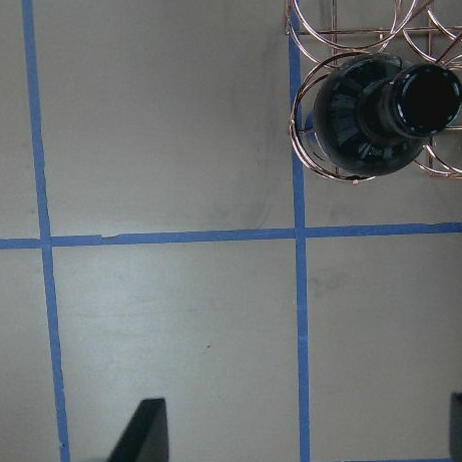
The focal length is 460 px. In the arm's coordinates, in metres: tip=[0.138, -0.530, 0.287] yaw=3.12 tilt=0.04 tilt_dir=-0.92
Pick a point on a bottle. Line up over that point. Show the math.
Bottle: at (381, 106)
Where the gripper would land: (292, 277)
Gap right in the image: about 0.037 m
Gap up in the image: about 0.113 m
Image right, in the arm's axes = (cos(yaw), sin(yaw)) = (cos(3.12), sin(3.12)) = (-1.000, 0.022)
Image up, in the arm's axes = (-sin(yaw), cos(yaw)) = (-0.022, -1.000)
Move = gap right * image right + gap up * image up = 0.037 * (-1.000, 0.022) + 0.113 * (-0.022, -1.000) = (-0.039, -0.112) m
New position = tip + move = (0.138, -0.530) + (-0.039, -0.112) = (0.099, -0.642) m
Length of the move = sqrt((-0.039)^2 + (-0.112)^2) = 0.119 m
Lined up before the move (within 0.02 m)? 0.119 >= 0.02, so no
